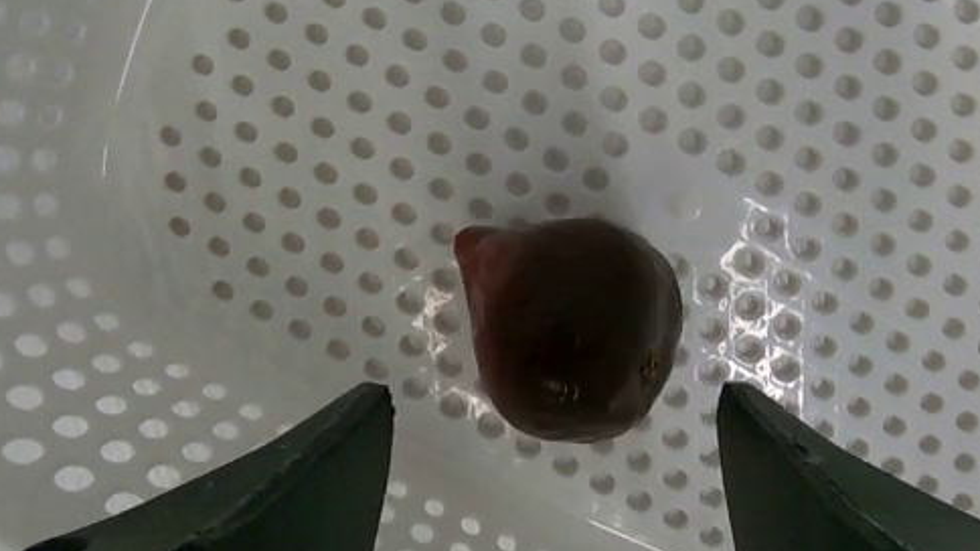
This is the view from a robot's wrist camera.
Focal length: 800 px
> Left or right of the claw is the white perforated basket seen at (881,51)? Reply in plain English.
Measured against the claw, the white perforated basket seen at (881,51) lies right.
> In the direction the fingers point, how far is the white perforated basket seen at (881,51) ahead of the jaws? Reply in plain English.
The remaining forward travel before the fingers are even with the white perforated basket seen at (881,51) is 10.1cm.
